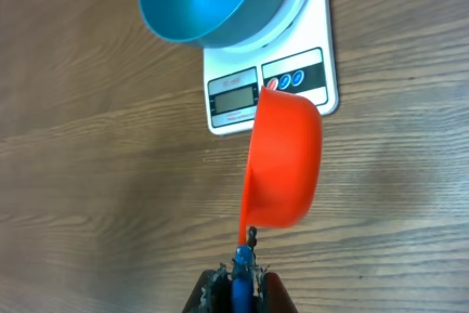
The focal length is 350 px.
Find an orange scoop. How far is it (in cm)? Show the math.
Location: (284, 158)
Opposite edges: (273, 226), (294, 96)
Apparent size = √((294 − 273)² + (226 − 96)²) = 132 px
Real size ≈ 5.5 cm
Depth = focal length × real size ÷ apparent size = 350 × 5.5 ÷ 132 = 14.6 cm
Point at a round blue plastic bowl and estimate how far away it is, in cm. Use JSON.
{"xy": [207, 7], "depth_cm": 39.6}
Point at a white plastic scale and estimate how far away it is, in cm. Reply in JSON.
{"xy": [282, 60], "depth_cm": 35.4}
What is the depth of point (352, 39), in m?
0.338
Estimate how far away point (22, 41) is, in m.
0.763
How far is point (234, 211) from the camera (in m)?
0.393
